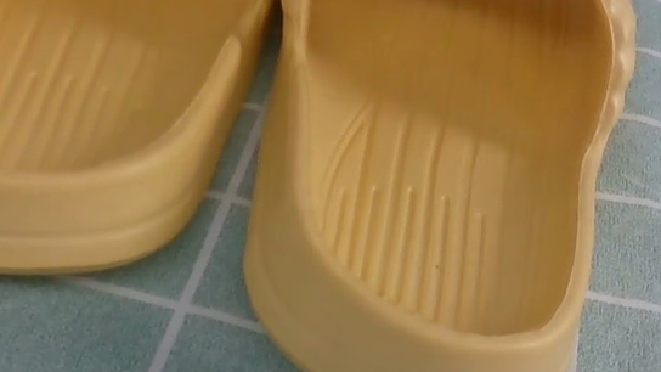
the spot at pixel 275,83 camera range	297 millimetres
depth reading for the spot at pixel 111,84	294 millimetres
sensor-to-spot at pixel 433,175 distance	293 millimetres
